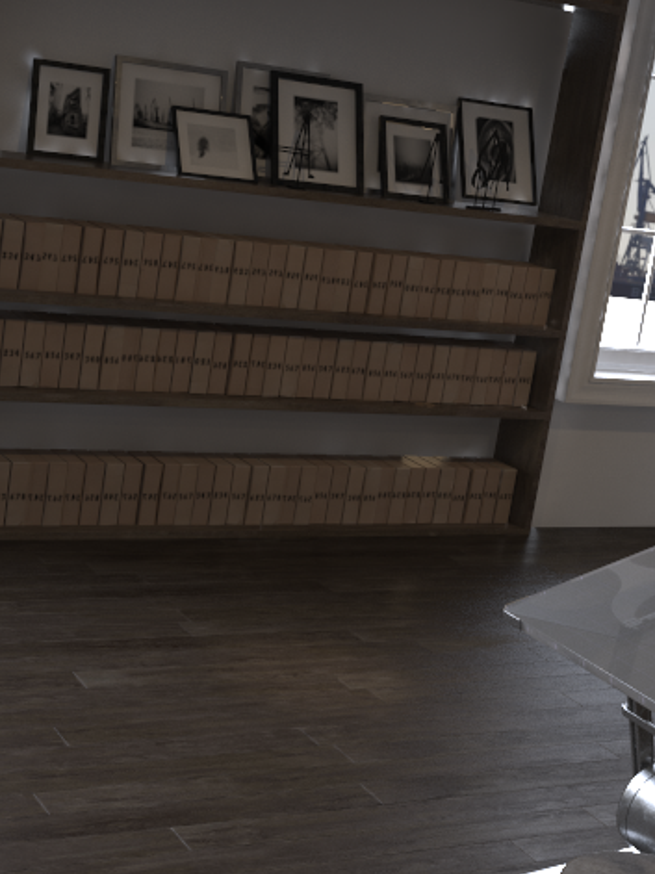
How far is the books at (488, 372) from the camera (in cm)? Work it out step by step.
Opposite edges: (493, 347), (483, 404)
Real size ≈ 22.6 cm
Size in pixels = √((493 − 483)² + (404 − 347)²) = 58 px
Focal length ≈ 1640 px
Depth = focal length × real size ÷ size in pixels = 1640 × 22.6 ÷ 58 = 639.0 cm
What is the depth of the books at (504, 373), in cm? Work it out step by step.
Opposite edges: (506, 349), (502, 404)
Real size ≈ 21.7 cm
Size in pixels = √((506 − 502)² + (404 − 349)²) = 55 px
Depth = focal length × real size ÷ size in pixels = 1640 × 21.7 ÷ 55 = 647.1 cm
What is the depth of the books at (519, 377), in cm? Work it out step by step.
Opposite edges: (521, 348), (510, 406)
Real size ≈ 23.2 cm
Size in pixels = √((521 − 510)² + (406 − 348)²) = 59 px
Depth = focal length × real size ÷ size in pixels = 1640 × 23.2 ÷ 59 = 644.9 cm
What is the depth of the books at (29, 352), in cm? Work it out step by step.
Opposite edges: (28, 318), (28, 387)
Real size ≈ 22.8 cm
Size in pixels = 387 − 318 = 69 px
Depth = focal length × real size ÷ size in pixels = 1640 × 22.8 ÷ 69 = 541.9 cm
